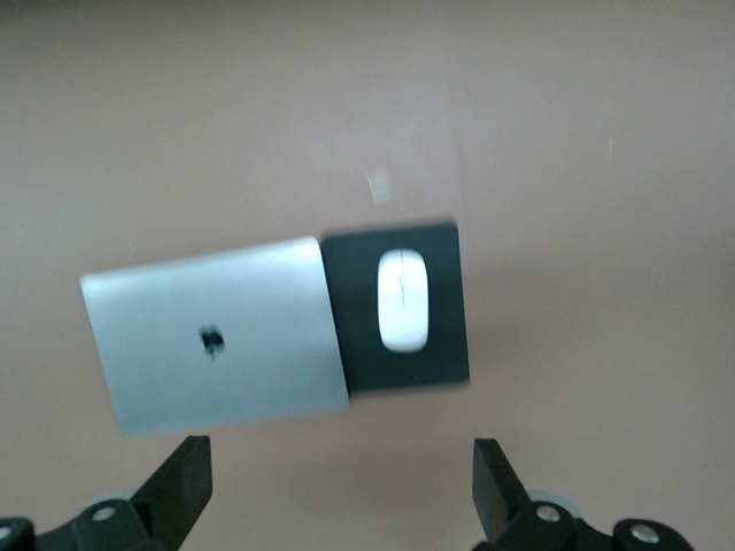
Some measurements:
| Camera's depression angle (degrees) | 79 |
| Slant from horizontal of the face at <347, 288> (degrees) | 1 |
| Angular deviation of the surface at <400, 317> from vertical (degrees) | 88 |
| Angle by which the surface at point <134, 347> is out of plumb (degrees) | 89 |
